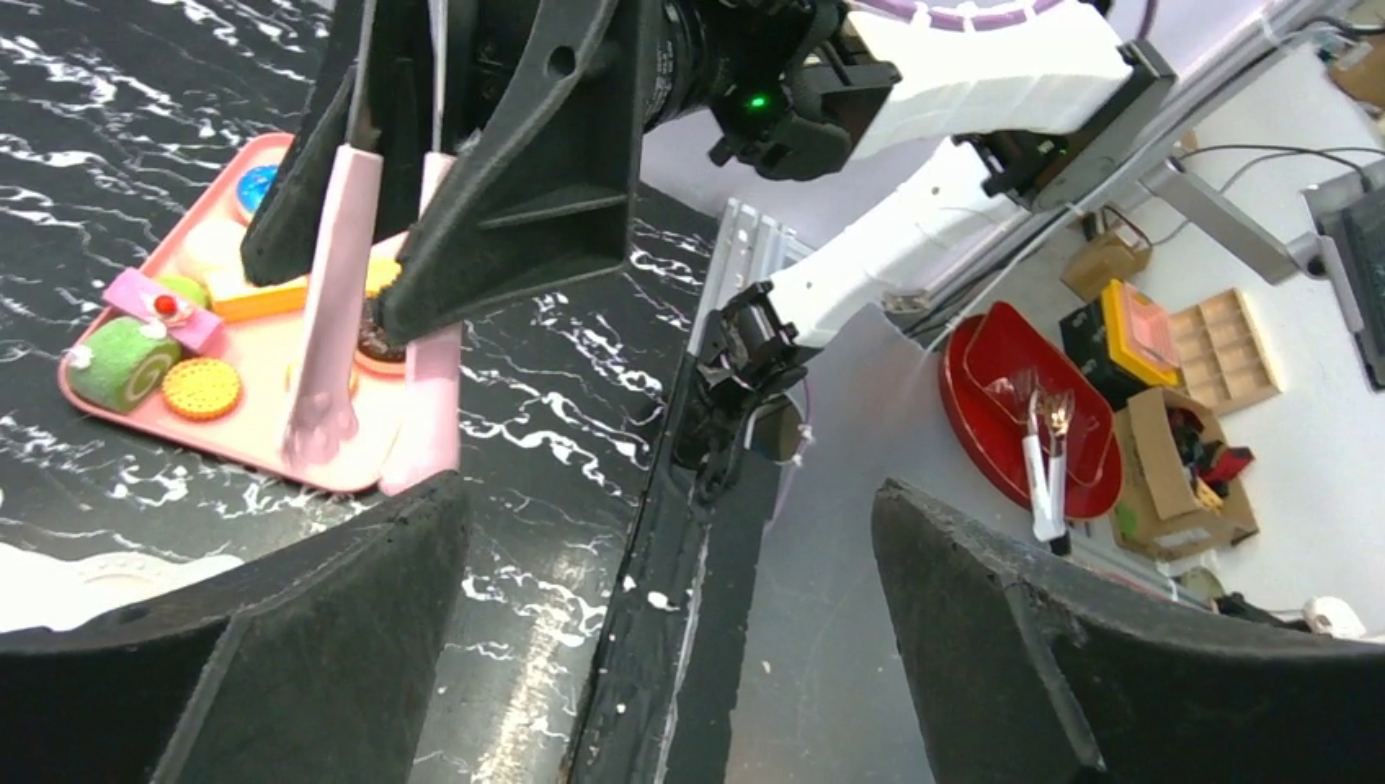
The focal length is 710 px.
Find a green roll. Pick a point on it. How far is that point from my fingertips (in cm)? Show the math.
Where the fingertips would meet: at (668, 483), depth ≈ 14.9 cm
Green roll: at (123, 360), depth ≈ 45.3 cm
Ahead = object depth − fingertip depth = 45.3 − 14.9 = 30.4 cm
Right of the fingertips ≈ -35.9 cm
Down from the fingertips ≈ -4.3 cm
Distance = √(ahead² + right² + down²) = √(30.4² + (-35.9)² + (-4.3)²) = 47.2 cm
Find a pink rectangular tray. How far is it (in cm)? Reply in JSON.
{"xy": [262, 342], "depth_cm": 54.2}
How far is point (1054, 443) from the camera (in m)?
0.864
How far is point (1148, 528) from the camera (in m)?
2.044
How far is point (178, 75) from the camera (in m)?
0.628
